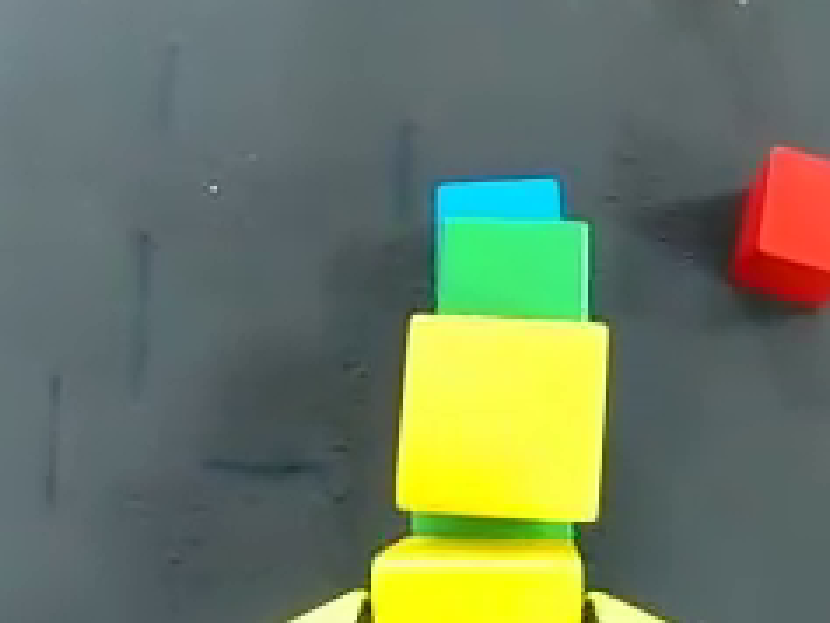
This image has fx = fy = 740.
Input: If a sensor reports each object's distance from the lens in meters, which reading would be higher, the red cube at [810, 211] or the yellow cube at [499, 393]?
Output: The red cube.
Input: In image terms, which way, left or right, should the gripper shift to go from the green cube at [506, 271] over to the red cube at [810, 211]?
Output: Right.
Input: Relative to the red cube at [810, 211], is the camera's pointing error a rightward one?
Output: No.
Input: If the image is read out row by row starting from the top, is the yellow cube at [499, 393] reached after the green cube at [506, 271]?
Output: Yes.
